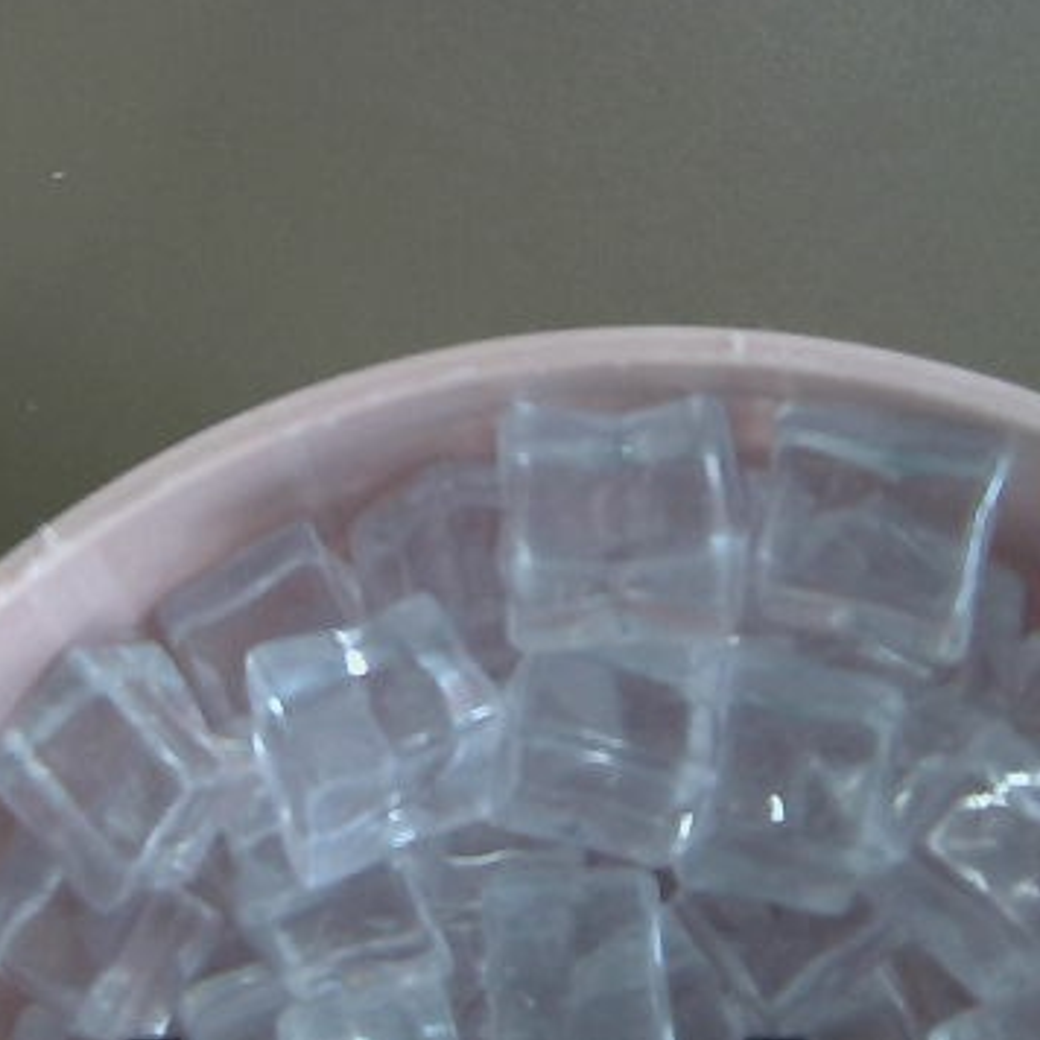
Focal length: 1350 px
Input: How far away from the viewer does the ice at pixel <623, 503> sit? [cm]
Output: That's 14cm.
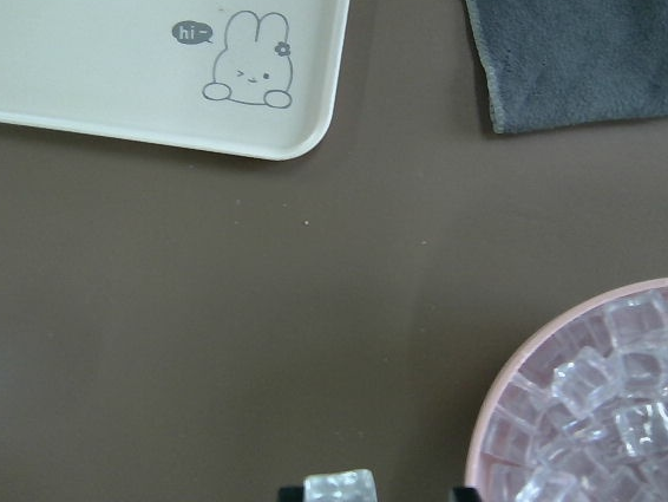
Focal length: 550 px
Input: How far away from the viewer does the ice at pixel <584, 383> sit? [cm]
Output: That's 26cm.
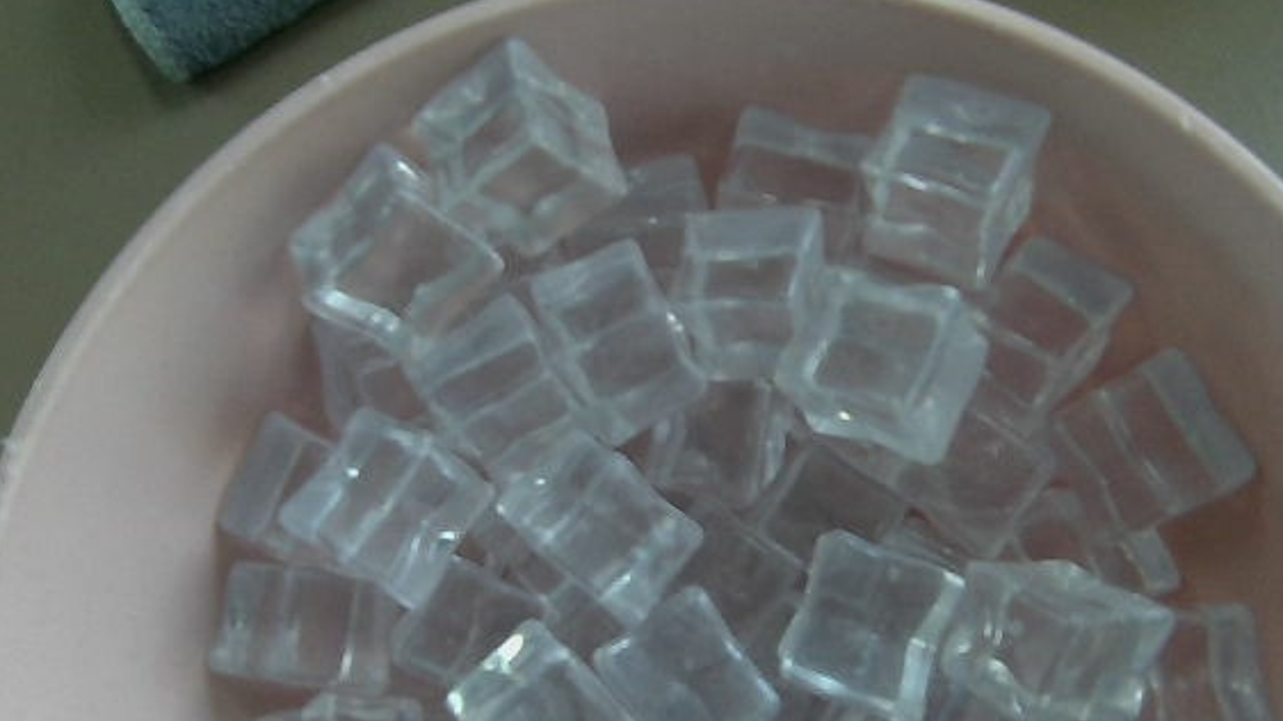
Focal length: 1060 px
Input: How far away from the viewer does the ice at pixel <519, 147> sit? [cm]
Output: That's 16cm.
